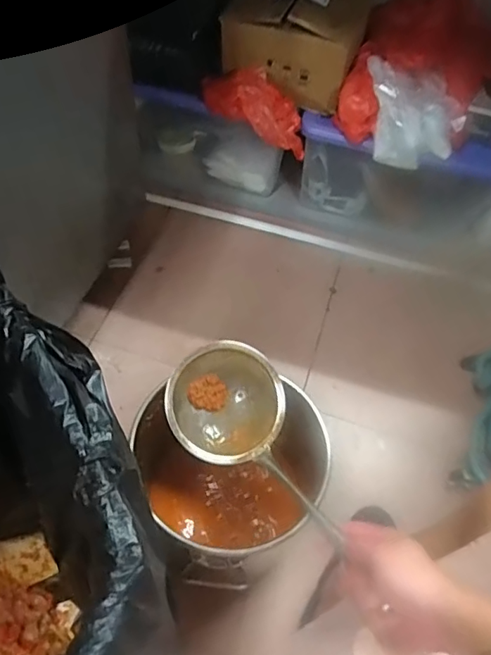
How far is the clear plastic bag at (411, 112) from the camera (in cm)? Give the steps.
Edge pixels: (369, 57), (447, 158)
Actual span ≈ 29.4 cm
Span in pixels = sqrt((447 - 369)^2 + (158 - 57)^2) = 128 px
Focal length ≈ 520 px
Distance = focal length * actual span / span in pixels = 520 * 29.4 / 128 = 119.4 cm
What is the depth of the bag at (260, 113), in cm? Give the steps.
Edge pixels: (202, 84), (302, 140)
Actual span ≈ 26.5 cm
Span in pixels = sqrt((302 - 202)^2 + (140 - 84)^2) = 115 px
Distance = focal length * actual span / span in pixels = 520 * 26.5 / 115 = 119.8 cm
